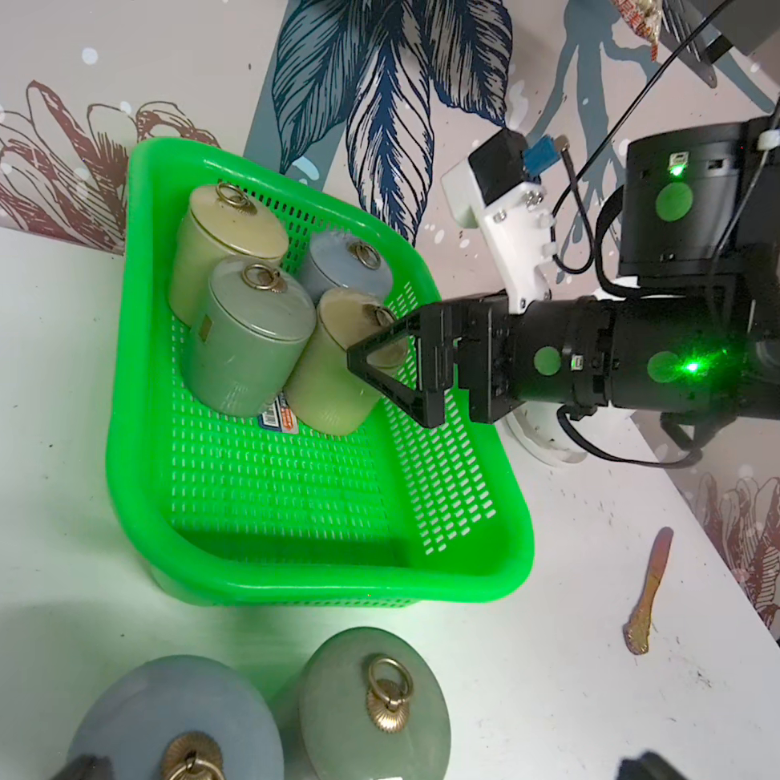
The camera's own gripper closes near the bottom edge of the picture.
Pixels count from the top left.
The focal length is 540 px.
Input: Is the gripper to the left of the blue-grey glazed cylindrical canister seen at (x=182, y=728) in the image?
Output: No
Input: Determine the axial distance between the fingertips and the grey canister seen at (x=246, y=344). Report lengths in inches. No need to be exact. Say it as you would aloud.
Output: Twelve inches
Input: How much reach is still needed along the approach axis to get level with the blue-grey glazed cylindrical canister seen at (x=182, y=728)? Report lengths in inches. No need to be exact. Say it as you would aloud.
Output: Three inches
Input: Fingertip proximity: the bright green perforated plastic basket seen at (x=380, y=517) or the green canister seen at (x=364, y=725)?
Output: The green canister
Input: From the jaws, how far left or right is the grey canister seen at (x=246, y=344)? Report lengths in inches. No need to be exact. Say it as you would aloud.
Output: Three inches to the left
